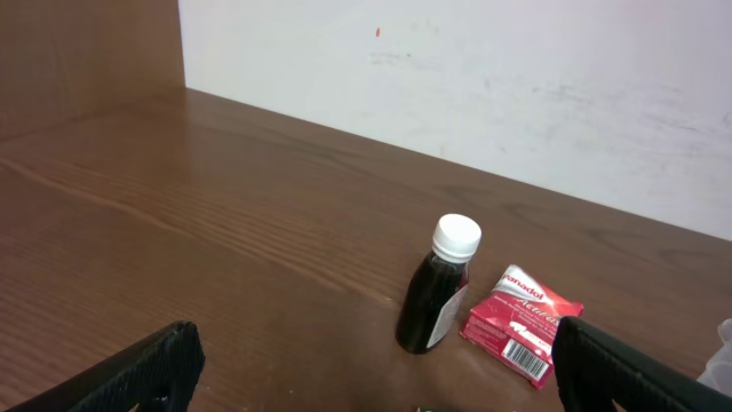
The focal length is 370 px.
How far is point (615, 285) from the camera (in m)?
0.41
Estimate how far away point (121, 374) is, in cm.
6.7
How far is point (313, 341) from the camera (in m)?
0.29
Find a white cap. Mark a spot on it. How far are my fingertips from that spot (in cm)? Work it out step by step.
Where the fingertips would meet: pixel (363, 338), depth ≈ 9.5 cm
White cap: pixel (455, 239), depth ≈ 23.9 cm
Ahead = object depth - fingertip depth = 23.9 - 9.5 = 14.4 cm
Right of the fingertips ≈ 5.7 cm
Down from the fingertips ≈ -1.3 cm
Straight-line distance = sqrt(ahead^2 + right^2 + down^2) = sqrt(14.4^2 + 5.7^2 + (-1.3)^2) = 15.5 cm
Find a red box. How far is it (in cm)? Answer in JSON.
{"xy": [511, 324], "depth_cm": 28.6}
